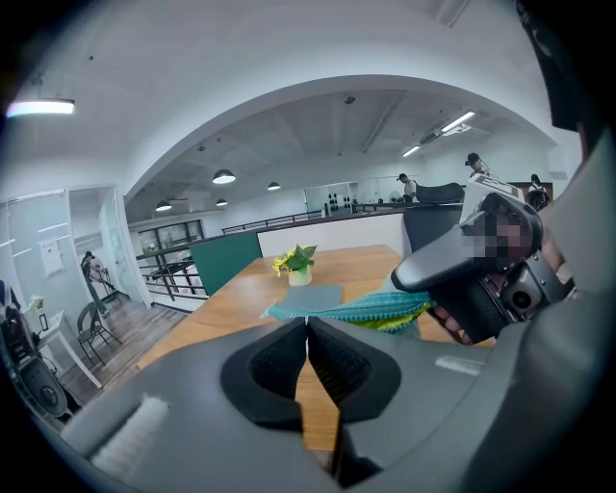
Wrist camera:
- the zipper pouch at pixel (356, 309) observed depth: 10 cm
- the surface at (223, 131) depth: 241 cm
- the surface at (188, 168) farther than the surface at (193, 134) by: 204 cm
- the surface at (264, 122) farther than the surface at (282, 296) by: 201 cm
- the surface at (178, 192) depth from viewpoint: 382 cm
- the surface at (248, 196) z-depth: 509 cm
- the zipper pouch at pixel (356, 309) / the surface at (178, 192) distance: 611 cm
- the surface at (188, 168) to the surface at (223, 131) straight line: 172 cm
